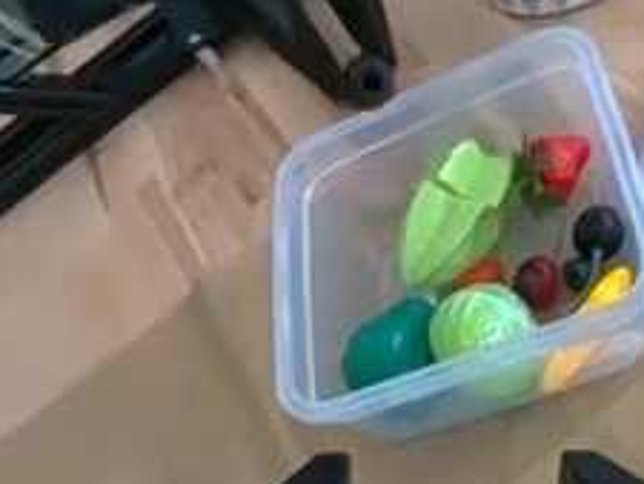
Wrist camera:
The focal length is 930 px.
1. Work out how far the surface at [393, 276] is from the camera's viewpoint.
(A) 49.2cm
(B) 88.1cm
A
2. How far is the surface at [376, 459] from me, looking through this camera?
(A) 106.1cm
(B) 42.9cm
(C) 67.5cm
(D) 166.8cm
B
3. Which of the surface at [399, 365] or the surface at [30, 307] is the shorter distance from the camera?
(A) the surface at [399, 365]
(B) the surface at [30, 307]
A
